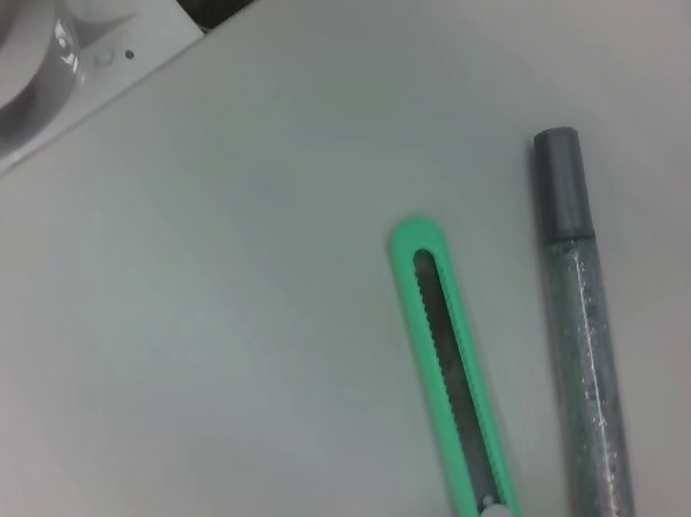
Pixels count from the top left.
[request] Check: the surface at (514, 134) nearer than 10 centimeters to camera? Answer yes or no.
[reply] No
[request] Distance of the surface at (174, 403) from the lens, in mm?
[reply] 210 millimeters or so.
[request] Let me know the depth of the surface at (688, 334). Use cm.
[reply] 23.9 centimeters from the camera.
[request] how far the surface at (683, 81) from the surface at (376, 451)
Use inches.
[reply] approx 5.7 inches
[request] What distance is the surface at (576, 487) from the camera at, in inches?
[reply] 8.7 inches.
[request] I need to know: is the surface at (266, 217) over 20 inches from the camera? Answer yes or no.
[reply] No
